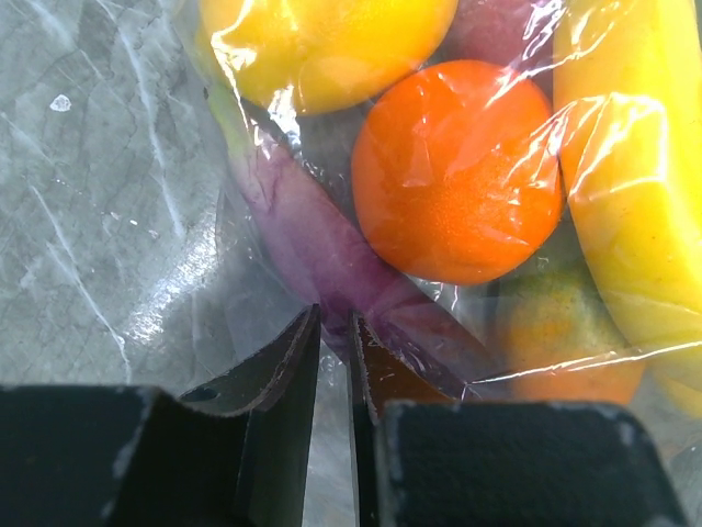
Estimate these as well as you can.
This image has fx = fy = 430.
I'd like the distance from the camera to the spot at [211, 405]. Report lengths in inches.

2.7 inches

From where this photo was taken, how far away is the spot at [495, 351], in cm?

16.6 centimetres

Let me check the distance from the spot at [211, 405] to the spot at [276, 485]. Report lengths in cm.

1.9 centimetres

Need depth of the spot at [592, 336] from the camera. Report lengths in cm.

14.9 centimetres

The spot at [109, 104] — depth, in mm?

167 millimetres

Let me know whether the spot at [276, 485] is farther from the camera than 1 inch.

yes

